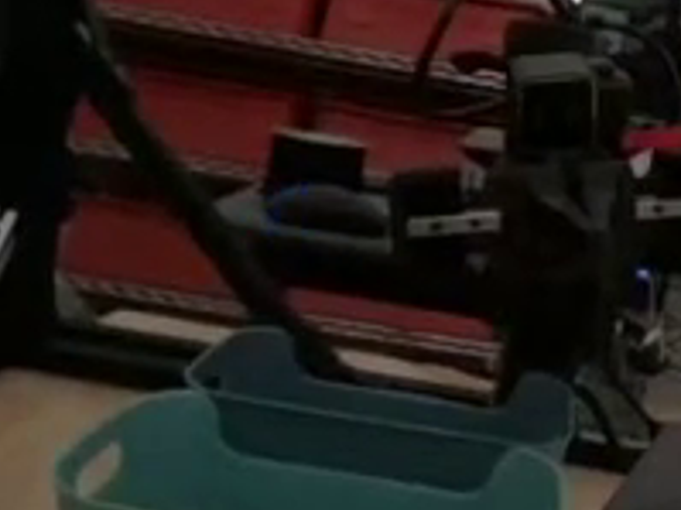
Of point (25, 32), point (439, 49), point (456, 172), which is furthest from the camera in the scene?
point (439, 49)

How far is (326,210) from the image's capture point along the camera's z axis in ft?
3.70

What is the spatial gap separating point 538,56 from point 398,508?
10.11 inches

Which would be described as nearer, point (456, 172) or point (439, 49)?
point (456, 172)

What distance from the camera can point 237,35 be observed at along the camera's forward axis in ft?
8.18

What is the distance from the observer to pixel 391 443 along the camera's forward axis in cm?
56.0

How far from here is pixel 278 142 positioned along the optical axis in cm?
121.6

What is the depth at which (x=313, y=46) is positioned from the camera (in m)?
2.47

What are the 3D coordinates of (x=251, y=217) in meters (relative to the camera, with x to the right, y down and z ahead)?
(-0.080, -0.036, 1.133)

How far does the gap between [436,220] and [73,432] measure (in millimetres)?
272

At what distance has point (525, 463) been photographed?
1.733 feet

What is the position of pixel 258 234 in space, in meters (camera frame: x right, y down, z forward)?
(-0.071, -0.019, 1.095)

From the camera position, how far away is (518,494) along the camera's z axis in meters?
0.53

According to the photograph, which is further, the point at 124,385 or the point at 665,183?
the point at 124,385

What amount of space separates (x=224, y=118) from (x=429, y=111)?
0.45 m

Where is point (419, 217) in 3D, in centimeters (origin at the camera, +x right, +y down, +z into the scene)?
(4.4, -2.0, 60.0)

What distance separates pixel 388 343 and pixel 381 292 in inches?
4.18

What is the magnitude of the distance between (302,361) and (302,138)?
0.51 meters

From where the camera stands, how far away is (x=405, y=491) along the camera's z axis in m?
0.56

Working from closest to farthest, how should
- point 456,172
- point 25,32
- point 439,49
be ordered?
point 456,172 → point 25,32 → point 439,49

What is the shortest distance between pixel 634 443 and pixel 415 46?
5.922ft

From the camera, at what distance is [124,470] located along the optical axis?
526mm
